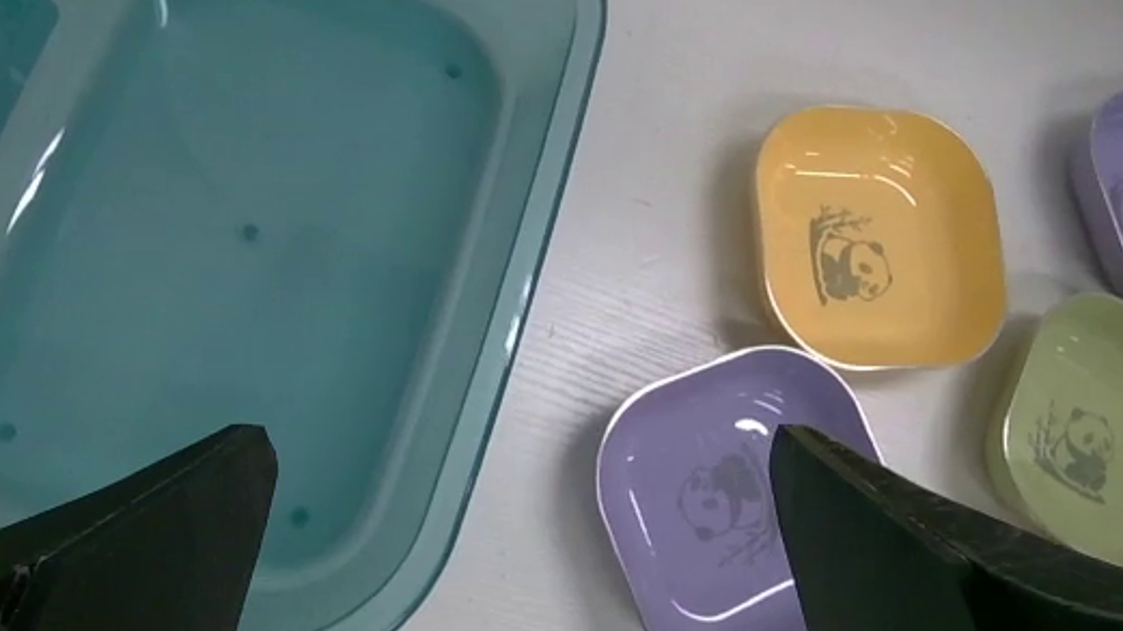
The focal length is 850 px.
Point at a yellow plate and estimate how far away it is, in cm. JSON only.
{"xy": [878, 229], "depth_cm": 47.6}
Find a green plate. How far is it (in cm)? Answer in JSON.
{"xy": [1113, 429], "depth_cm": 48.6}
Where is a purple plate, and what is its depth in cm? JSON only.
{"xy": [686, 505], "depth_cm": 41.6}
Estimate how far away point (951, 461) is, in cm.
45.7
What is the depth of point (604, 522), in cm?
39.4
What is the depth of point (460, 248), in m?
0.417
